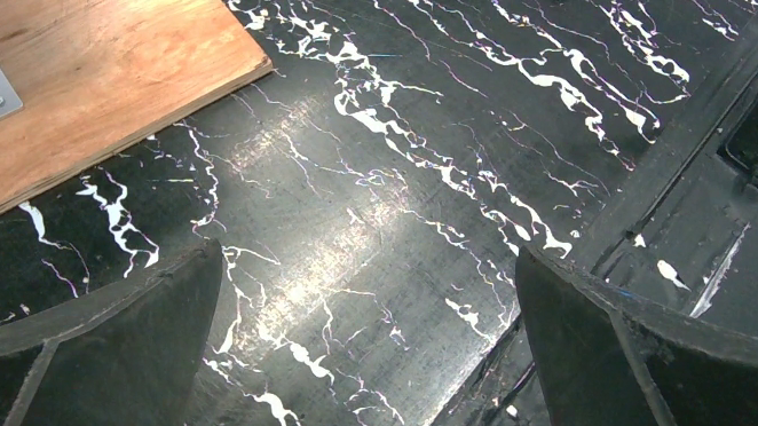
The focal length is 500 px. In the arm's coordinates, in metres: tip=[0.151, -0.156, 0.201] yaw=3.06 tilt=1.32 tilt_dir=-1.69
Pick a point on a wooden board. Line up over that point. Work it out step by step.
Wooden board: at (117, 41)
Going straight down, the gripper lands at: (325, 344)
Error right in the image ≈ -0.175 m
Error up in the image ≈ 0.221 m
Image right, in the arm's axes = (cos(yaw), sin(yaw)) = (cos(3.06), sin(3.06)) = (-0.997, 0.082)
Image up, in the arm's axes = (-sin(yaw), cos(yaw)) = (-0.082, -0.997)
Move = error right × image right + error up × image up = -0.175 × (-0.997, 0.082) + 0.221 × (-0.082, -0.997) = (0.156, -0.235) m
Goal = tip + move = (0.151, -0.156) + (0.156, -0.235) = (0.307, -0.391) m
Distance to move = √(0.156² + (-0.235)²) = 0.282 m
Already lined up (within 0.02 m)? 0.282 ≥ 0.02, so no
